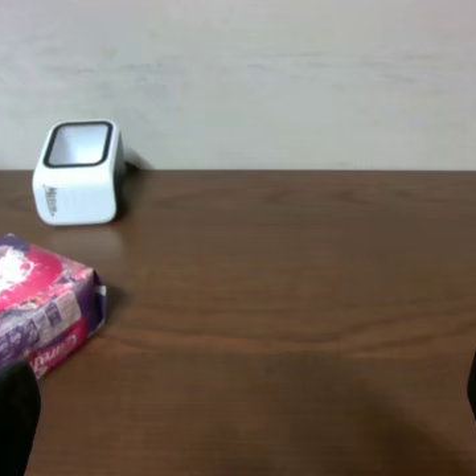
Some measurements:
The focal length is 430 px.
The camera depth at the snack seen at [7, 306] is 28.3cm.
From the hand's current position, the snack seen at [7, 306] is to the left.
